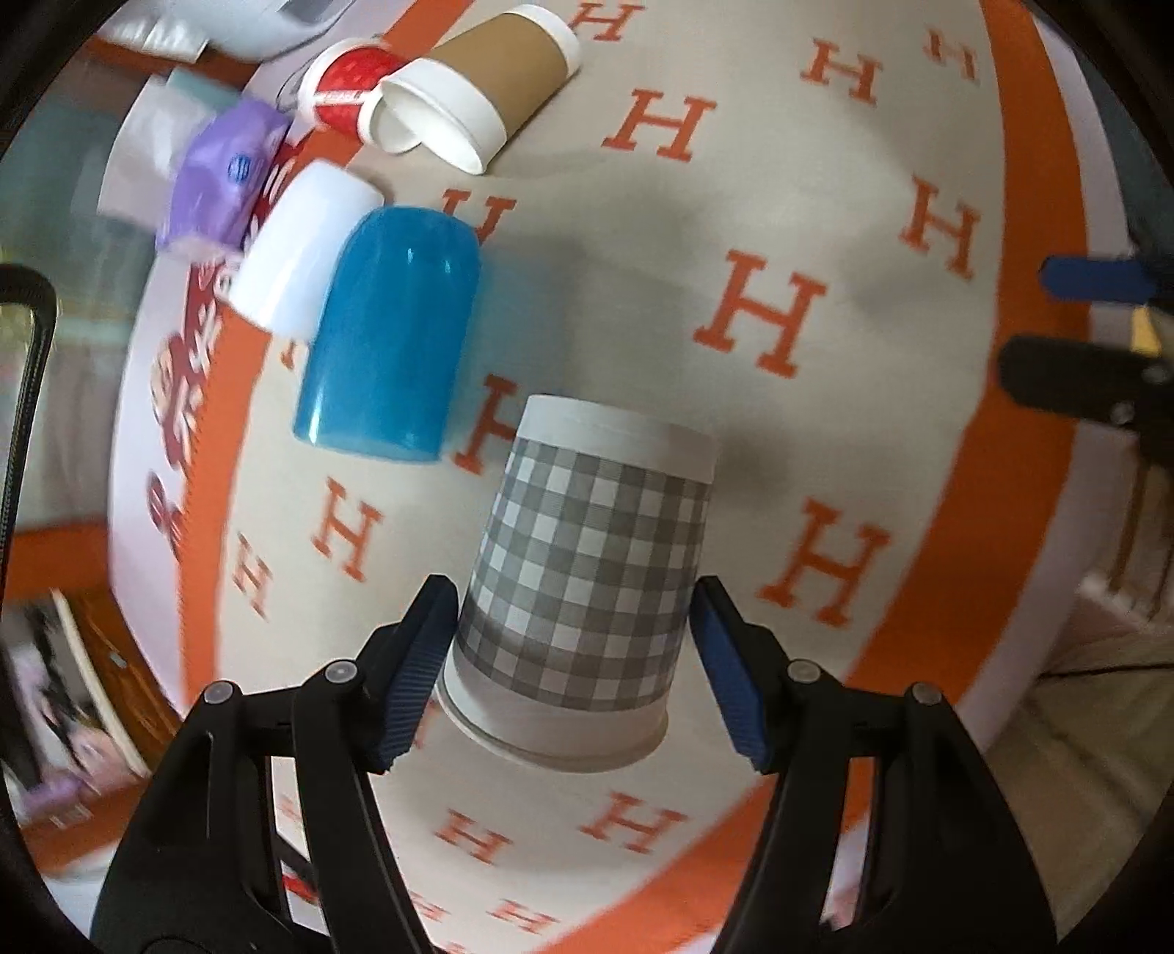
If the arm drove the camera straight at either of the brown-sleeved paper cup at (475, 91) or the grey-and-white checked paper cup at (560, 664) at the same speed, which would leave more time to stop before impact?
Answer:
the brown-sleeved paper cup
Would a gripper moving from the grey-and-white checked paper cup at (560, 664) to the red patterned paper cup at (360, 120) need to go leftward in the frame?
Answer:
yes
A point one quarter of the way from the red patterned paper cup at (360, 120) toward the grey-and-white checked paper cup at (560, 664) lies on which side of the red patterned paper cup at (360, 120), right or left?
Answer:
right
Suppose one were moved onto the camera's line of sight to the other, both keeping their distances. Which of the red patterned paper cup at (360, 120) or the grey-and-white checked paper cup at (560, 664) would be blocked?
Answer:
the red patterned paper cup
